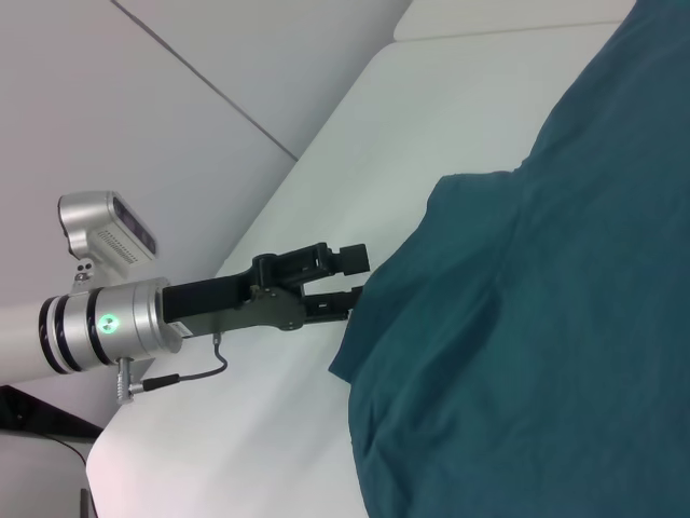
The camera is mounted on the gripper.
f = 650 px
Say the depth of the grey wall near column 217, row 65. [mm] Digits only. 746
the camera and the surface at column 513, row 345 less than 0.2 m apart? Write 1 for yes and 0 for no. 0
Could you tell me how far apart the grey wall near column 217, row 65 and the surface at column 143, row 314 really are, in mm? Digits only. 403
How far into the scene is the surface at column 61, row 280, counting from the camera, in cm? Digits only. 72.1
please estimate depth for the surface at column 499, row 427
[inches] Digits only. 14.3
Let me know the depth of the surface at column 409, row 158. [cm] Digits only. 59.8
